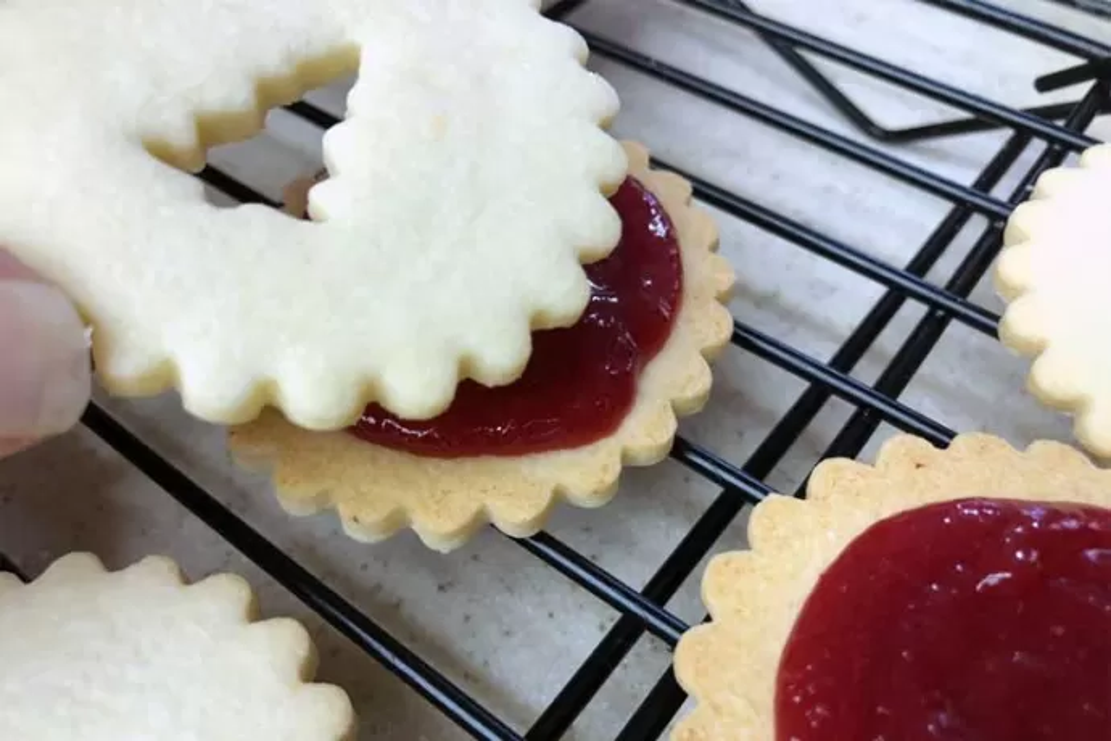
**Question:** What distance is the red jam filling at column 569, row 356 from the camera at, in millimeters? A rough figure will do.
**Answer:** About 230 millimetres.

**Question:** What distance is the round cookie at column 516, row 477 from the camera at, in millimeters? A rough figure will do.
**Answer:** About 225 millimetres.

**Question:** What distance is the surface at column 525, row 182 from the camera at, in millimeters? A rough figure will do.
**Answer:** About 223 millimetres.

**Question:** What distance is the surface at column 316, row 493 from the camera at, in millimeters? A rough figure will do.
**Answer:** About 224 millimetres.

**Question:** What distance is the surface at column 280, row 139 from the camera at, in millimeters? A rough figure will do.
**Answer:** About 289 millimetres.

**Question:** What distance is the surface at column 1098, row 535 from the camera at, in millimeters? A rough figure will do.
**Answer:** About 209 millimetres.

